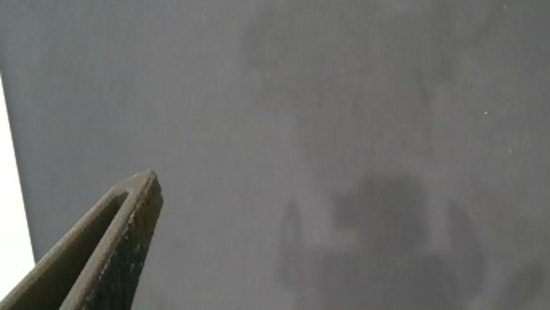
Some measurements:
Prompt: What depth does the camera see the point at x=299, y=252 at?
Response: The point at x=299, y=252 lies at roughly 345mm from the camera.

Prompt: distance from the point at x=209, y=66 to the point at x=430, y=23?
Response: distance from the point at x=209, y=66 to the point at x=430, y=23 is roughly 146mm

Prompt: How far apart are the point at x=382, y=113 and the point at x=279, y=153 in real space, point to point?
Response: The distance separating the point at x=382, y=113 and the point at x=279, y=153 is roughly 72mm.

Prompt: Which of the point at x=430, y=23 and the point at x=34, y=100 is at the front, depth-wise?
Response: Of the point at x=430, y=23 and the point at x=34, y=100, the camera is closer to the point at x=430, y=23.

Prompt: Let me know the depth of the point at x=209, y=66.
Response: In camera coordinates, the point at x=209, y=66 has a depth of 358mm.

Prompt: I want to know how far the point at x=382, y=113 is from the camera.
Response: The camera is separated from the point at x=382, y=113 by 334mm.

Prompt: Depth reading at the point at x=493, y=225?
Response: The picture puts the point at x=493, y=225 at a depth of 319mm.

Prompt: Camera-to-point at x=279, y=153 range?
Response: The point at x=279, y=153 lies at roughly 348mm from the camera.

